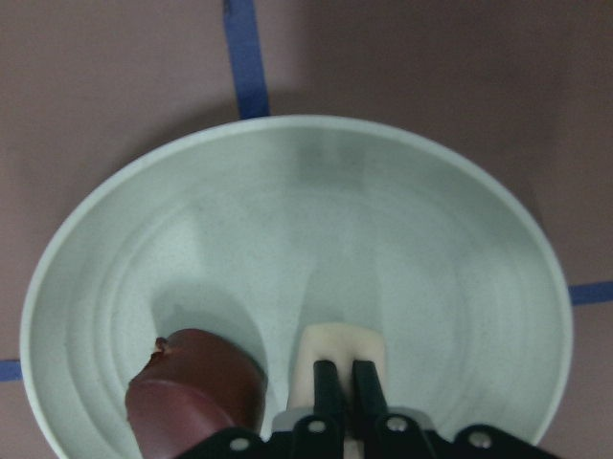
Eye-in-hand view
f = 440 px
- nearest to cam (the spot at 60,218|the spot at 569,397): the spot at 60,218
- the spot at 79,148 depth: 15.7 cm
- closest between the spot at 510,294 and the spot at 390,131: the spot at 390,131
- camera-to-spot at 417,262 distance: 17.5 cm
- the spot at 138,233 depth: 16.1 cm
